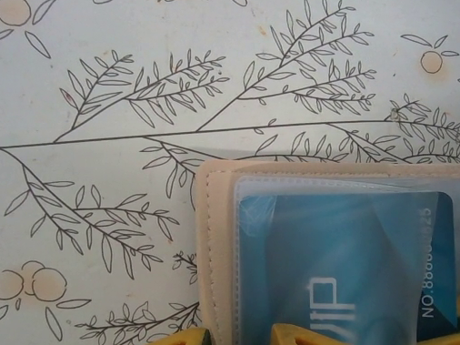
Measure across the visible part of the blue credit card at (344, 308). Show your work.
Physical span ≈ 6.1 cm
Endpoints: (234, 312), (454, 306)
Span in pixels = sqrt((454 - 234)^2 + (312 - 306)^2) = 220 px
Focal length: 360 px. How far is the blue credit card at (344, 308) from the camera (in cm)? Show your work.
Depth = focal length * physical span / span in pixels = 360 * 6.1 / 220 = 10.0 cm
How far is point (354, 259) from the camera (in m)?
0.106
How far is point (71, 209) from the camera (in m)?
0.100
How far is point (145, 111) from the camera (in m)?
0.105
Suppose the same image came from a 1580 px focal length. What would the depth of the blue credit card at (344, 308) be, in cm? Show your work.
Depth = focal length * physical span / span in pixels = 1580 * 6.1 / 220 = 43.8 cm
